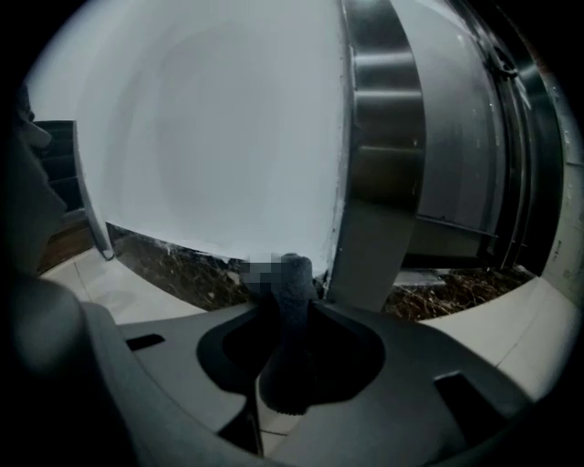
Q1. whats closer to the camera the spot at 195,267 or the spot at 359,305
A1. The spot at 359,305, I think.

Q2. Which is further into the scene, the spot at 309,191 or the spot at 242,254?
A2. It would be the spot at 242,254.

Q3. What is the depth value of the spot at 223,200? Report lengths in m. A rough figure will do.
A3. I'd say 0.15 m.

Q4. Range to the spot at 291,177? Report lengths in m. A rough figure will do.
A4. Somewhere near 0.13 m.

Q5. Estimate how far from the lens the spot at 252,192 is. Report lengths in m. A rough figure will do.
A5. It's 0.14 m away.

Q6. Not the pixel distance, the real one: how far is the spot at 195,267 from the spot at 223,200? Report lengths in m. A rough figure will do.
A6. That's roughly 0.11 m.

